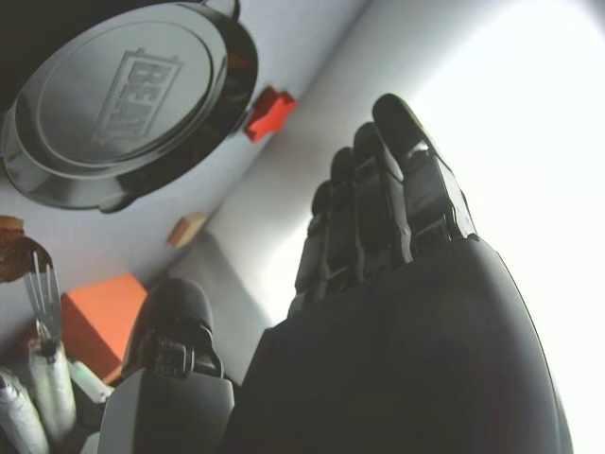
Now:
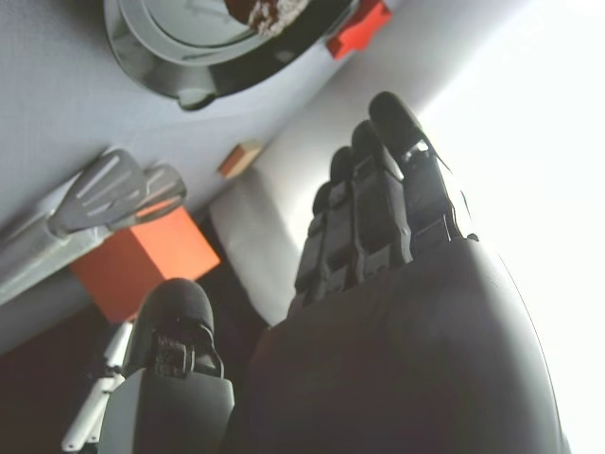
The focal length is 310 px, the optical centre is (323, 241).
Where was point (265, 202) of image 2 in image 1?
[220, 263]
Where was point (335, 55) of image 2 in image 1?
[253, 139]
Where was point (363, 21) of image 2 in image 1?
[269, 113]
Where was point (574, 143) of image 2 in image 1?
[478, 189]
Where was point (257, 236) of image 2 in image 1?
[217, 296]
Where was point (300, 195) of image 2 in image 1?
[252, 255]
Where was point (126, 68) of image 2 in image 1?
[30, 202]
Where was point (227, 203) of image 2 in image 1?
[185, 268]
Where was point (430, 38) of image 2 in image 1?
[338, 114]
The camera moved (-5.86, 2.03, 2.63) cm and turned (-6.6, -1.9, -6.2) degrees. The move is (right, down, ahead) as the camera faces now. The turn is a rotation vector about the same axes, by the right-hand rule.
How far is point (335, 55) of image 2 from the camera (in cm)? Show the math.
In image 1: (253, 139)
Lens distortion: small
Corrected for the turn = (253, 139) rotated by (6.6, 1.9, 6.2) degrees = (274, 92)
Shift in x = 274 − 335 = -61 px
Pixels from centre = 274 − 323 = -49 px
Depth = (focal length × move right − pixels from centre × move ahead) ÷ shift = (310 × (-5.86) − (-49) × 2.63) ÷ (-61) = (-1816.6 − (-128.87)) ÷ (-61) = -1687.73 ÷ (-61) = 27.7 cm
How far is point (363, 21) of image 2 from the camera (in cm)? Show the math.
In image 1: (269, 113)
Lens distortion: small
Corrected for the turn = (269, 113) rotated by (6.6, 1.9, 6.2) degrees = (294, 65)
Shift in x = 294 − 363 = -69 px
Pixels from centre = 294 − 323 = -29 px
Depth = (focal length × move right − pixels from centre × move ahead) ÷ shift = (310 × (-5.86) − (-29) × 2.63) ÷ (-69) = (-1816.6 − (-76.27)) ÷ (-69) = -1740.33 ÷ (-69) = 25.2 cm
